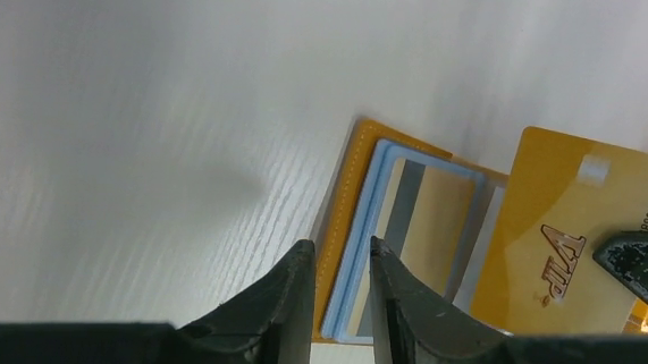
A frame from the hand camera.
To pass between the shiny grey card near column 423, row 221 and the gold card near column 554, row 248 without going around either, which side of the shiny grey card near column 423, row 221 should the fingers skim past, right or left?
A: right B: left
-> A
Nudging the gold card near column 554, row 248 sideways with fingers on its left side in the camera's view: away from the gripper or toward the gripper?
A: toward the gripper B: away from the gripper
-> B
